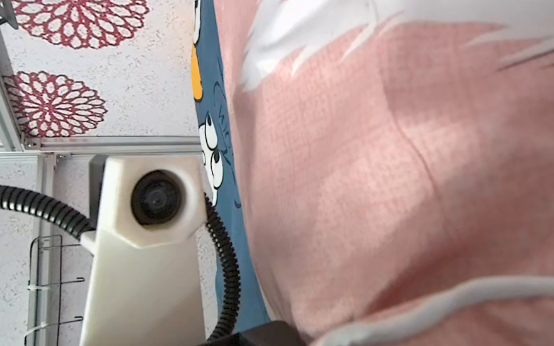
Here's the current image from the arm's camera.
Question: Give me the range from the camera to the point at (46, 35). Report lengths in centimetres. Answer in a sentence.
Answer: I'd estimate 73 cm.

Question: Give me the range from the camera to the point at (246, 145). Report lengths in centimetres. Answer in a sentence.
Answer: I'd estimate 17 cm.

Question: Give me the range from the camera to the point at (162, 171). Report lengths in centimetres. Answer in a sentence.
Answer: I'd estimate 16 cm.

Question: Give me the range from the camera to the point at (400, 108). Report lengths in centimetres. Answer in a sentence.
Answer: I'd estimate 10 cm.

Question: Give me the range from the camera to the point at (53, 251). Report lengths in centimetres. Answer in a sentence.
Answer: I'd estimate 87 cm.

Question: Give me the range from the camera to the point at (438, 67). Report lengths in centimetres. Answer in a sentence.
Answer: I'd estimate 10 cm.

